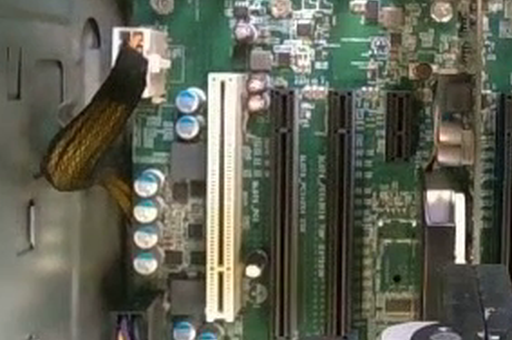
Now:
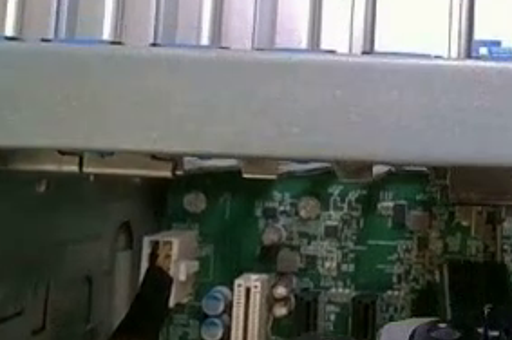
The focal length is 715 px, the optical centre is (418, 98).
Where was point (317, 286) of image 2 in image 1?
[291, 84]
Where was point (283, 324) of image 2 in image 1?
[259, 121]
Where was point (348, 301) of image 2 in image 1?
[323, 97]
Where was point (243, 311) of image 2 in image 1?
[219, 105]
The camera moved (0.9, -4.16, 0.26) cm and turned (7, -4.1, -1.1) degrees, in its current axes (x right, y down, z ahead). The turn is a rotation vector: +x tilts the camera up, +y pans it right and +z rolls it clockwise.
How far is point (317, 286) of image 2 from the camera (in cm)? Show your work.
Match in image 1: (291, 84)
Lens distortion: small
With the camera's turn undone = (291, 84) rotated by (-7, 4.1, 1.1) degrees = (342, 169)
Shift in y = 169 - 286 = -117 px
Pixels from centre = 169 - 98 = 71 px
Depth = (focal length * move down - pixels from centre * move ahead) / shift = (715 * (-4.16) - 71 * 0.26) / (-117) = (-2974.4 - 18.46) / (-117) = -2992.86 / (-117) = 25.6 cm
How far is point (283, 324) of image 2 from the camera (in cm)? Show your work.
Match in image 1: (259, 121)
Lens distortion: small
With the camera's turn undone = (259, 121) rotated by (-7, 4.1, 1.1) degrees = (309, 206)
Shift in y = 206 - 324 = -118 px
Pixels from centre = 206 - 98 = 108 px
Depth = (focal length * move down - pixels from centre * move ahead) / shift = (715 * (-4.16) - 108 * 0.26) / (-118) = (-2974.4 - 28.08) / (-118) = -3002.48 / (-118) = 25.4 cm
